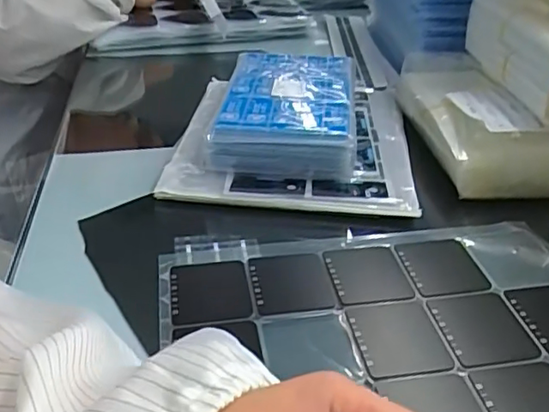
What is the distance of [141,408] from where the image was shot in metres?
0.164

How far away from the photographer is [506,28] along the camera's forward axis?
51.3 centimetres

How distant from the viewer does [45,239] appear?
24.13 inches

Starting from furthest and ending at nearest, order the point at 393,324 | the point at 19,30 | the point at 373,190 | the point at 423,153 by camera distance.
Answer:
the point at 19,30 > the point at 423,153 > the point at 373,190 > the point at 393,324

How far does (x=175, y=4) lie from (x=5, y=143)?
33.5 centimetres

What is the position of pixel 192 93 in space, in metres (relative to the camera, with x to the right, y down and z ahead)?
(-0.132, -0.181, 0.933)

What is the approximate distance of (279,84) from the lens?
0.525m

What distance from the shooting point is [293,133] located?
460 mm

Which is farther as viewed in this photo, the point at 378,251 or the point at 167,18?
the point at 167,18

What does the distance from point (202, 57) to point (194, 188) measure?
40.4 cm

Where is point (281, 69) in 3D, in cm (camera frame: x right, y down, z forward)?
(0.7, -13.2, 56.1)

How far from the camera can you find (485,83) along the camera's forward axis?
0.544 meters

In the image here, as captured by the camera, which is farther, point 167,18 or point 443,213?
point 167,18

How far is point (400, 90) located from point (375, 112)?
4.9 centimetres

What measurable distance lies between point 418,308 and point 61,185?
37.0 centimetres

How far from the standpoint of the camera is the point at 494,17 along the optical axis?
0.527 meters

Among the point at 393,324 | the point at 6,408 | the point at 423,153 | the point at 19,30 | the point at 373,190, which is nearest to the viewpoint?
the point at 6,408

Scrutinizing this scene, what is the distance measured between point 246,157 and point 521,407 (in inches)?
10.36

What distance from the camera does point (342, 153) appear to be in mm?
450

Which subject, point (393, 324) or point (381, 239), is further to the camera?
point (381, 239)

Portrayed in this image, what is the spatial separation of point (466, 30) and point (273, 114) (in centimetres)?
24.2

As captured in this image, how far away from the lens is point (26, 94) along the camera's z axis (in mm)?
953

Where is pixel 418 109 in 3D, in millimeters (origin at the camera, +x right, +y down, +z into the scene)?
(135, -91, 543)
